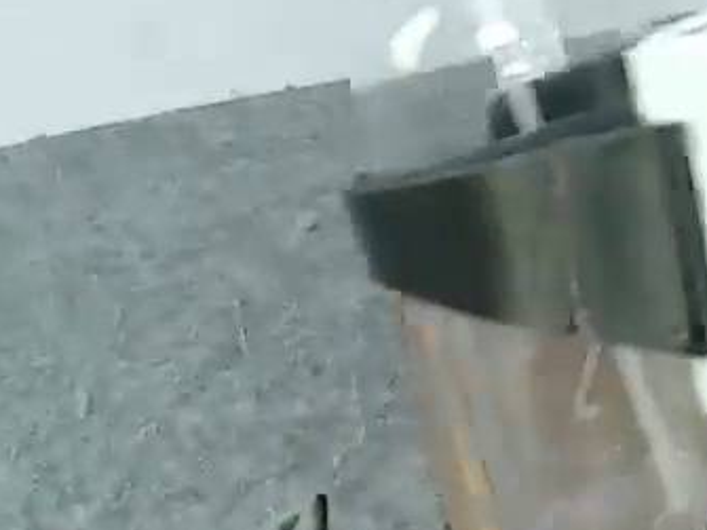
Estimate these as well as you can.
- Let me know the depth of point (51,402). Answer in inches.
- That's 12.2 inches.
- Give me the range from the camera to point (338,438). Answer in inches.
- Looks like 11.4 inches.
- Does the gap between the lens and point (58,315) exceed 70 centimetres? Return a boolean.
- False
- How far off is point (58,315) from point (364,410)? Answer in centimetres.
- Estimated: 11.7 centimetres.
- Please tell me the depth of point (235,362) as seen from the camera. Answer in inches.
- It's roughly 12.5 inches from the lens.
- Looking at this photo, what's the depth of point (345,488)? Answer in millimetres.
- The depth is 276 millimetres.
